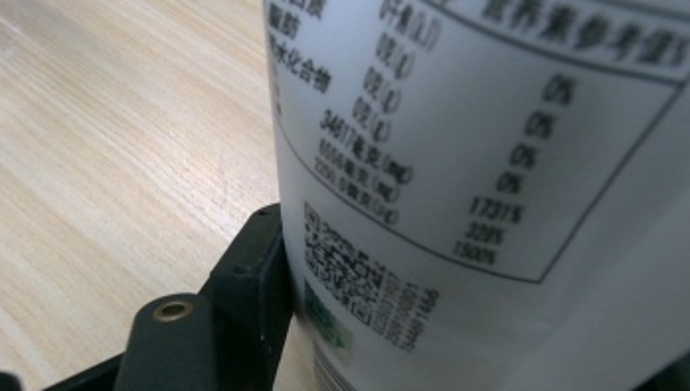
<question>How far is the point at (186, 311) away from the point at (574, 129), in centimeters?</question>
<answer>6.2</answer>
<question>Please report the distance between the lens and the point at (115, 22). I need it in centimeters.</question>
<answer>21.1</answer>
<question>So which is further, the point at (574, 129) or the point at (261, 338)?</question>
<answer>point at (261, 338)</answer>
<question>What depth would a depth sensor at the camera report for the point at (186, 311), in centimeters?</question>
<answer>7.1</answer>
